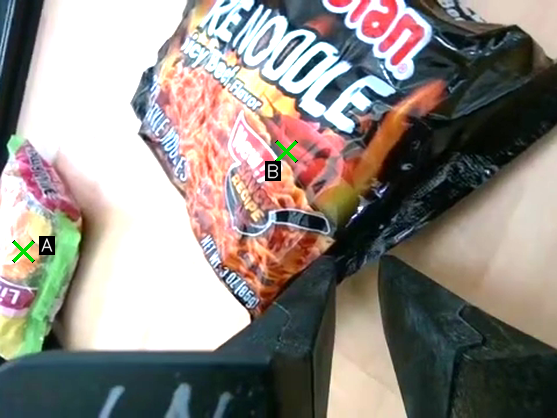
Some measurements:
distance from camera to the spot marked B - 11 cm
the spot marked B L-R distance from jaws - 2 cm to the left
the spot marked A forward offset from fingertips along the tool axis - 11 cm
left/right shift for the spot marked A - 20 cm to the left
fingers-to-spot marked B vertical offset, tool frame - 4 cm up
